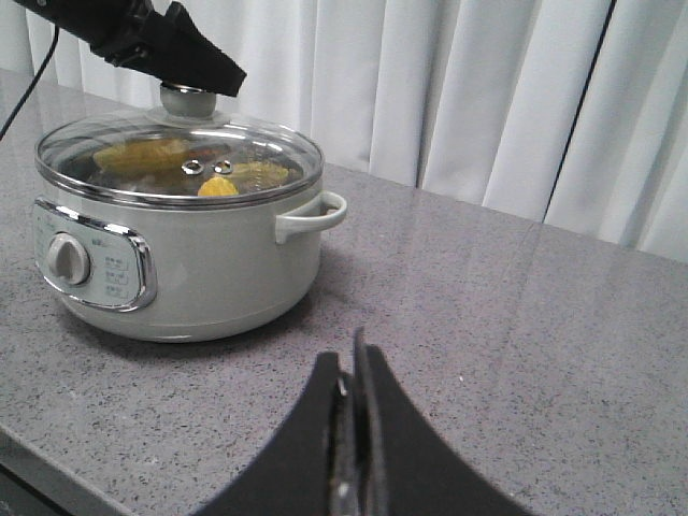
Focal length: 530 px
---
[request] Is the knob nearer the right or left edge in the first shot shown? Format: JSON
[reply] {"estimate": "left"}
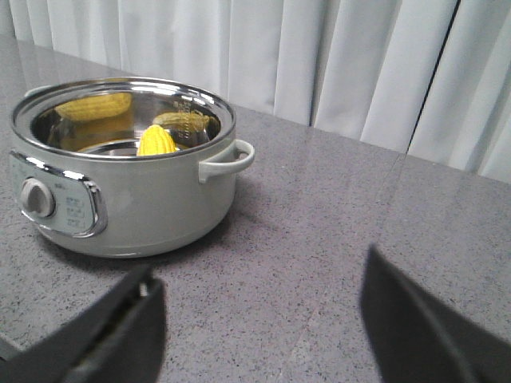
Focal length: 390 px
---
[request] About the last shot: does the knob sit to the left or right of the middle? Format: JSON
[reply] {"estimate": "left"}
